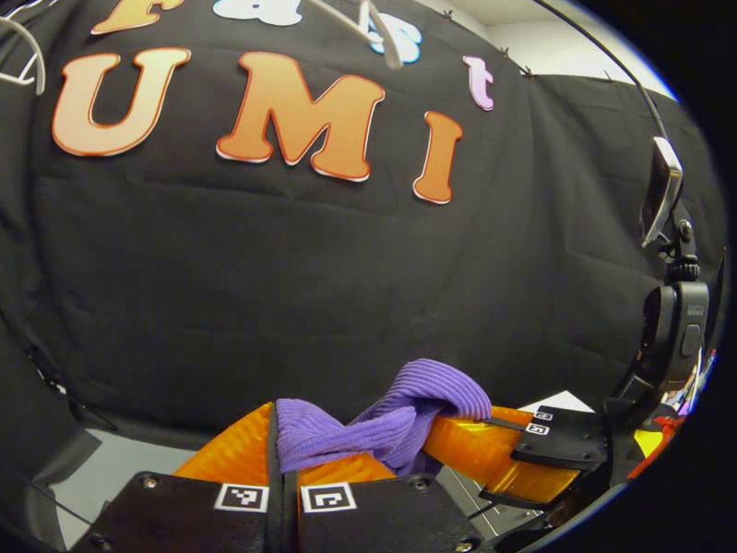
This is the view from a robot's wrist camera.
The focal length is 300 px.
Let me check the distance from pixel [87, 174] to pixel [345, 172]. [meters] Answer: 0.567
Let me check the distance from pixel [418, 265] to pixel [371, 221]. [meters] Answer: 0.188
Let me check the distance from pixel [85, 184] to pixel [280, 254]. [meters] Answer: 0.479
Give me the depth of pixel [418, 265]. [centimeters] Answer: 75.8
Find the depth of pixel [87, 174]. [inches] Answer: 14.1
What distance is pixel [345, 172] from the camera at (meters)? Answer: 0.606
